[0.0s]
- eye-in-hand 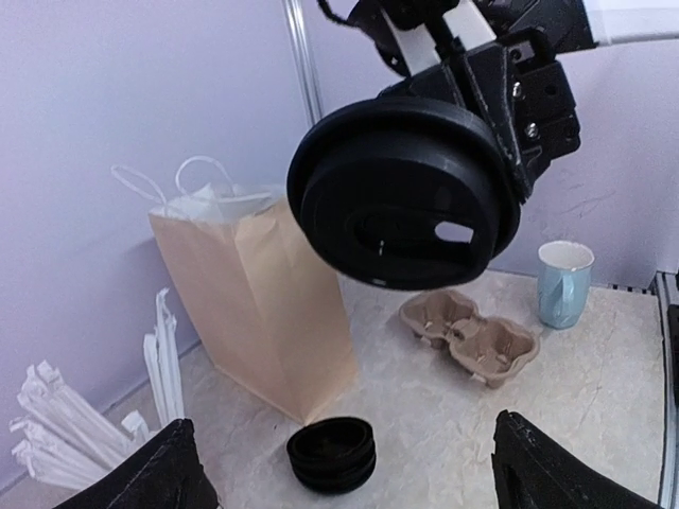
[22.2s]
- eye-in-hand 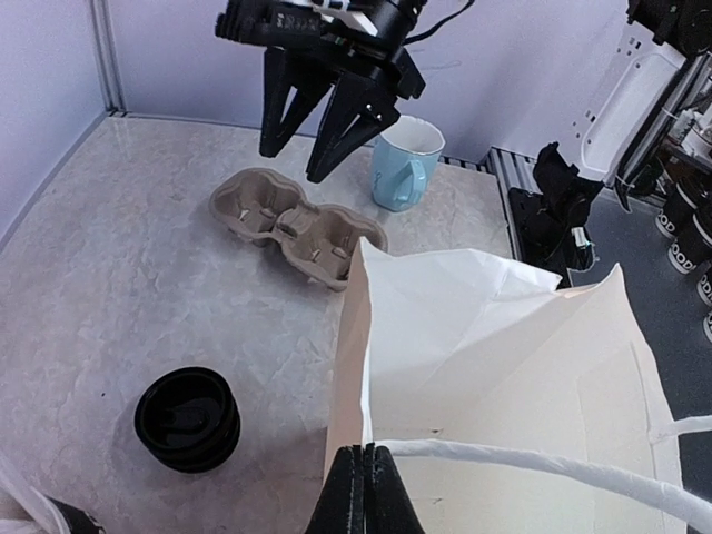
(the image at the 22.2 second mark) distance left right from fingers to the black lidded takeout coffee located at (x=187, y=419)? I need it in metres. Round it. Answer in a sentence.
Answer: To be in line with the black lidded takeout coffee located at (x=187, y=419), the fingertips should slide 0.14 m left.
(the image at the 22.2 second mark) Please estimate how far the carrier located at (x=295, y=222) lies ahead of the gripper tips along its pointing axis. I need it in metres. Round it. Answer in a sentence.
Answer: For the fingertips to be even with the carrier located at (x=295, y=222), the arm must advance 0.35 m.
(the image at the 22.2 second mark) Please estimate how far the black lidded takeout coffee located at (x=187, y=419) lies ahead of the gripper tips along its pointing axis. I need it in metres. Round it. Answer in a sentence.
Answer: The approach depth from the fingertips to the black lidded takeout coffee located at (x=187, y=419) is about 0.15 m.
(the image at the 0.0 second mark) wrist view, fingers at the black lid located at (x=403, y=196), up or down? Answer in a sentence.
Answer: From the wrist cam's viewpoint, getting the tool on the black lid located at (x=403, y=196) means going up.
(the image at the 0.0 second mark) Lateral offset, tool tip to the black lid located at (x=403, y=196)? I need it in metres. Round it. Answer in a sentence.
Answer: Measured left/right from the fingertips, the black lid located at (x=403, y=196) sits 0.02 m right.
